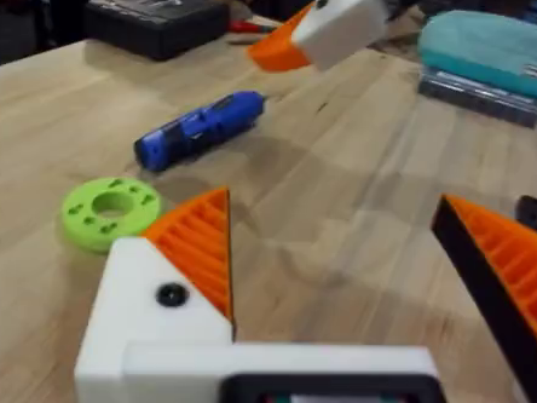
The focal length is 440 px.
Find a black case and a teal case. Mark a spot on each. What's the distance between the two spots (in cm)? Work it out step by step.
Black case: pixel (162, 22), depth: about 69.6 cm
Teal case: pixel (490, 47), depth: about 71.8 cm
Offset across the image: about 53.2 cm
Depth offset = 71.8 - 69.6 = 2.2 cm
Straight-line distance = sqrt(offset across the image^2 + depth offset^2) = sqrt(53.2^2 + 2.2^2) = 53.2 cm
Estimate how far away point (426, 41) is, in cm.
74.5
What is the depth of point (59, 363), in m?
0.295
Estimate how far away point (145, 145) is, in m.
0.462
